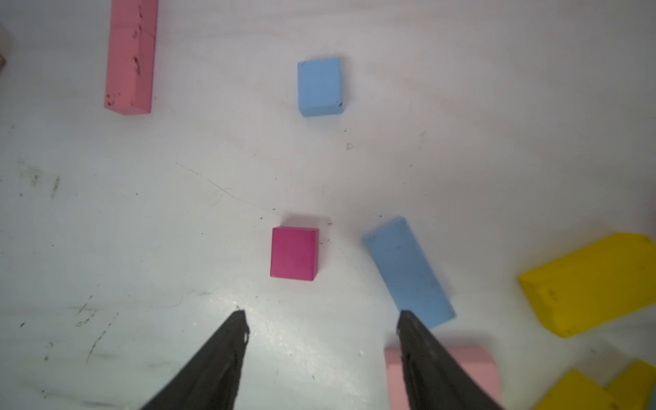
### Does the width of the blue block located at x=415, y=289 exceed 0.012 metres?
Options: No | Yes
Yes

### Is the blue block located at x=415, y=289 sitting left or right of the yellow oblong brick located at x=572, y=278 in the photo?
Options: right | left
left

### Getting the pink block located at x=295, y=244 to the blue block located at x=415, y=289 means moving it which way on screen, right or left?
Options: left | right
right

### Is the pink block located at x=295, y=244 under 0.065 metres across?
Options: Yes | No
Yes

